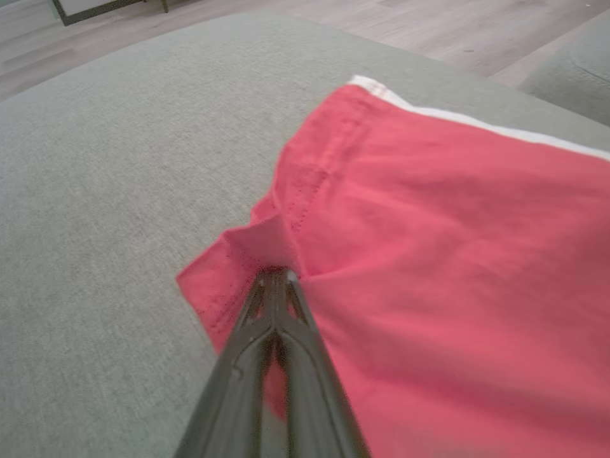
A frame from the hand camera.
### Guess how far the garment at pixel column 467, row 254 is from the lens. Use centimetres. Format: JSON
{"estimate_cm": 16.3}

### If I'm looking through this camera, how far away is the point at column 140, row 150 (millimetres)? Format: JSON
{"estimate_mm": 233}

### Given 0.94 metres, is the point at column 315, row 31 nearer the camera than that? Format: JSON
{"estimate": true}

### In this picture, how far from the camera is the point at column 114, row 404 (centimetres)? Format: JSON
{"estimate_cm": 11.9}

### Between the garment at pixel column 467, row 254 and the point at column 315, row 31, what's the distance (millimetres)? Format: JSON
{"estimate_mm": 341}

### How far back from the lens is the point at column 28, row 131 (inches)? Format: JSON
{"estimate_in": 11.2}

